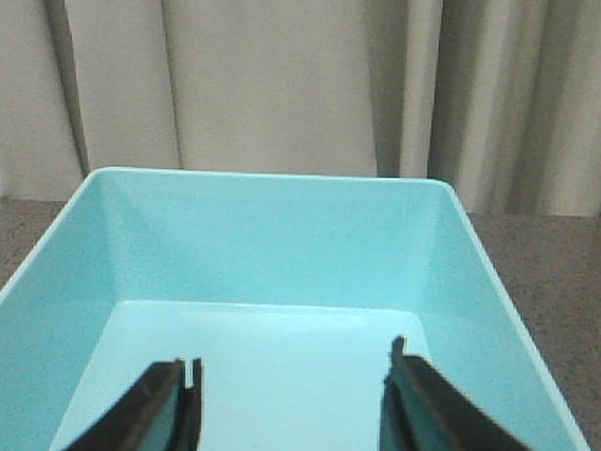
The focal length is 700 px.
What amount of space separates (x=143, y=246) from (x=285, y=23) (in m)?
0.237

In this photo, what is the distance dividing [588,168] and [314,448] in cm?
43.7

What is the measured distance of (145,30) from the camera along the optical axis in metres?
0.596

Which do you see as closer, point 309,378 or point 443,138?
point 309,378

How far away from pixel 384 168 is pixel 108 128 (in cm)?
26.2

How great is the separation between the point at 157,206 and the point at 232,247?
0.058 m

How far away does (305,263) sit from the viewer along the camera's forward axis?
493mm

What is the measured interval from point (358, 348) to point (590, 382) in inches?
5.74

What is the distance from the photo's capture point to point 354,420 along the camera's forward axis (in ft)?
1.326

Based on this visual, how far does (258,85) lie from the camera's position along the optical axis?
0.637 metres

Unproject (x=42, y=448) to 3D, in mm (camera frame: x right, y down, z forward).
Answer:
(-134, 116, 362)

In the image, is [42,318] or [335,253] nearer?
[42,318]

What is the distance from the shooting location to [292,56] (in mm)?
613

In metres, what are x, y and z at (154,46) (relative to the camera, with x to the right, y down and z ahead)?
(-0.125, -0.153, 0.604)

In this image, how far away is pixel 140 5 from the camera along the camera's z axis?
586 mm

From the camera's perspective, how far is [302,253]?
1.606 ft

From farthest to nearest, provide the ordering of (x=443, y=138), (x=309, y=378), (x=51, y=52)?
(x=443, y=138) > (x=51, y=52) > (x=309, y=378)

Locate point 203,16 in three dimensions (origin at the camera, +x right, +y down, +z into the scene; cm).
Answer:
(-8.5, -18.3, 62.2)

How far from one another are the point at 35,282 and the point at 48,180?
1.087 ft

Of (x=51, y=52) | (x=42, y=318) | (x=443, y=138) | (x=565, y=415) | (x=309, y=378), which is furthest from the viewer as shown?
(x=443, y=138)

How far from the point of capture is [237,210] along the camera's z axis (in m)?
0.476

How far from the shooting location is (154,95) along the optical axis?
2.039ft
